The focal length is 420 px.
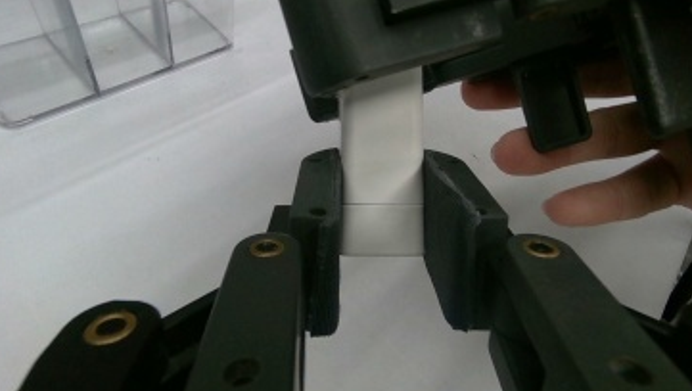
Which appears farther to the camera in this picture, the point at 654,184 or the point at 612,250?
the point at 612,250

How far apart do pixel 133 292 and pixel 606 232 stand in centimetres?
24.0

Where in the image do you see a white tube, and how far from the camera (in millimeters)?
(382, 183), 102 millimeters

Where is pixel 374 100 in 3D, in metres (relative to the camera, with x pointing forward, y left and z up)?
(0.100, -0.007, 0.023)

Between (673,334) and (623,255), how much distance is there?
0.193 metres

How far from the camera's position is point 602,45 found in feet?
0.438

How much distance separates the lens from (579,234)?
22.6 centimetres

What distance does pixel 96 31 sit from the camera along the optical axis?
18.5 centimetres

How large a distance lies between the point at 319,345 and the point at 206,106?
13.7cm

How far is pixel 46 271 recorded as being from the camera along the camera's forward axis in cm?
15.8

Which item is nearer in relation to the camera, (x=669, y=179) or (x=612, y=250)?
(x=669, y=179)

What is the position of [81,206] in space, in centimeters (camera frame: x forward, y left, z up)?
(17.6, 11.1, -0.4)

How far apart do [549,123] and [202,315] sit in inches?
4.89

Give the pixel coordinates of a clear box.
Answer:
(89, 29)

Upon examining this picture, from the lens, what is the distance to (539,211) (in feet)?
0.752

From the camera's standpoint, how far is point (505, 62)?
0.131 metres

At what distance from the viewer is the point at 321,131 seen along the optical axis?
23.0 centimetres

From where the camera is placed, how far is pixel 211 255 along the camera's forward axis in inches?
6.92
